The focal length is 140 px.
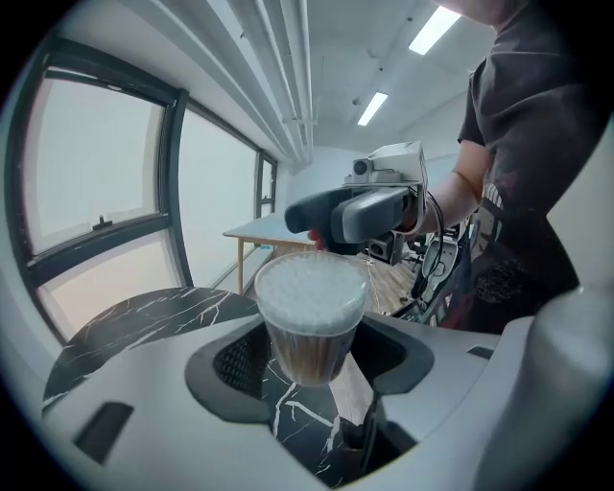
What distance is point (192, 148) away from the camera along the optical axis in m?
0.857

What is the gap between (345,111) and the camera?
2744 millimetres

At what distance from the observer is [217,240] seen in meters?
1.436

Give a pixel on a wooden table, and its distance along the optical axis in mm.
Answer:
(256, 230), 1225 mm

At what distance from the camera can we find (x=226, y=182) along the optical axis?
1480 millimetres

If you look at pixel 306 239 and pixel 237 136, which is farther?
pixel 237 136

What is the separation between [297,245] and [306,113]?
4.752 feet

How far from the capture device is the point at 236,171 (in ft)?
5.356

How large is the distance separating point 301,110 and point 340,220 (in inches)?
71.04

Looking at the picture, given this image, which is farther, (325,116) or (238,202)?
(325,116)

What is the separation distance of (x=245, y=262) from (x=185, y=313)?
5.956 feet

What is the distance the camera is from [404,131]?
314.3cm

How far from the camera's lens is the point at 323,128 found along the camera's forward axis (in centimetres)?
346.8

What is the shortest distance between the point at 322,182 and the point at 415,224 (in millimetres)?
4095

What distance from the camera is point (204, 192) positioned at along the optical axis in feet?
3.733

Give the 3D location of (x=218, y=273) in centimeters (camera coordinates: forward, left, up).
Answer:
(150.0, 104.1, -35.6)

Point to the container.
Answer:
(310, 322)

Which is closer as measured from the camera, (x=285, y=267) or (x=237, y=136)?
(x=285, y=267)

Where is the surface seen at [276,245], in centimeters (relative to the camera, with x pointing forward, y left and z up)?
(107.9, 23.9, -1.4)
